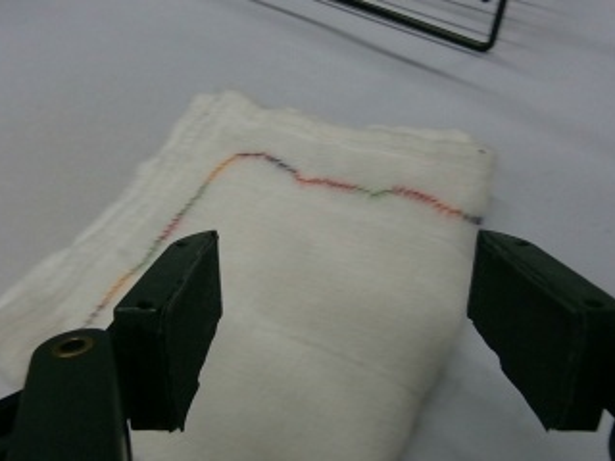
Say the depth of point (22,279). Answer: 17.0cm, roughly.
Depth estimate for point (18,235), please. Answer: The camera is 18.3cm from point (18,235).
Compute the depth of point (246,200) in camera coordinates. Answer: Looks like 17.8cm.
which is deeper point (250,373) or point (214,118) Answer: That would be point (214,118).
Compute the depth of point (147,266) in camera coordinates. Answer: 16.7cm.
